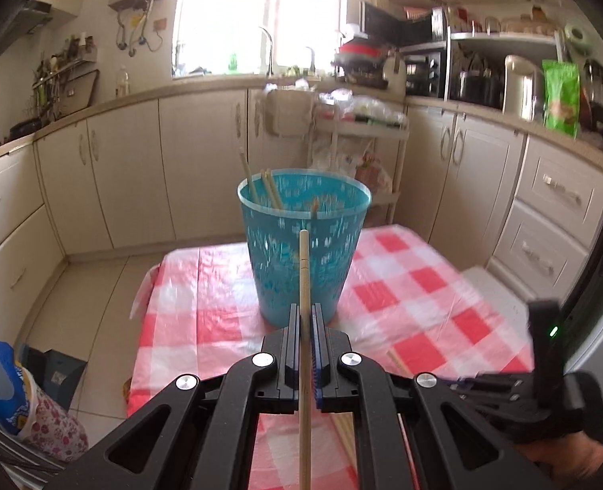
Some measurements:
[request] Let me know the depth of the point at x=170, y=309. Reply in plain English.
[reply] As far as I can tell, the point at x=170, y=309 is 287 mm from the camera.
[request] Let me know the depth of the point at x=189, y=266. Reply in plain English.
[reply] As far as I can tell, the point at x=189, y=266 is 370 mm from the camera.
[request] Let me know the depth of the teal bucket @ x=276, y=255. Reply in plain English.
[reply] As far as I can tell, the teal bucket @ x=276, y=255 is 216 mm from the camera.
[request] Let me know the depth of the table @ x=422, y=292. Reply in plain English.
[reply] As far as I can tell, the table @ x=422, y=292 is 345 mm from the camera.
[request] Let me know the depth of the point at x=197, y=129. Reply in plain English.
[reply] As far as I can tell, the point at x=197, y=129 is 859 mm from the camera.
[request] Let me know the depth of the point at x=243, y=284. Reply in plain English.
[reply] As far as I can tell, the point at x=243, y=284 is 346 mm from the camera.
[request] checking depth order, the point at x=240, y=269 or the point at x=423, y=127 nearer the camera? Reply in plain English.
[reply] Out of the point at x=240, y=269 and the point at x=423, y=127, closest to the camera is the point at x=240, y=269.
